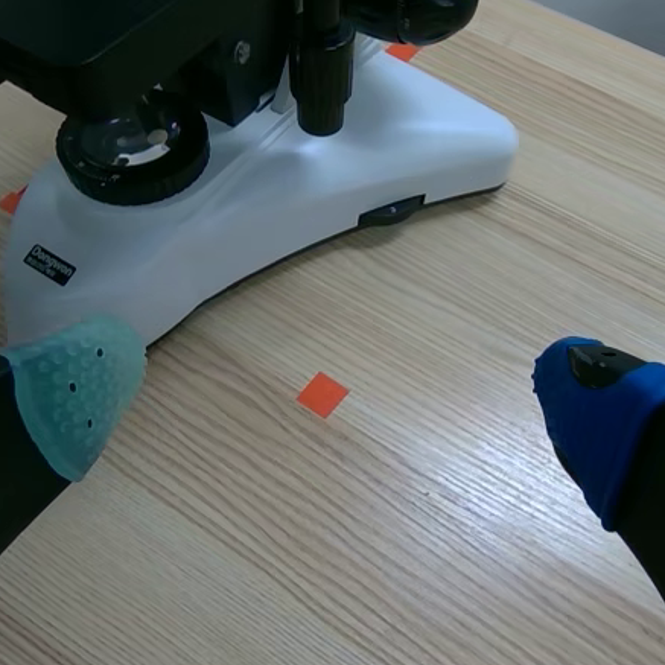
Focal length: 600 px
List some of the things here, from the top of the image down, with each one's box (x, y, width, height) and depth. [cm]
1. orange square sticker: [387, 44, 33, 18]; 43.5 cm
2. orange square sticker: [298, 371, 52, 47]; 30.2 cm

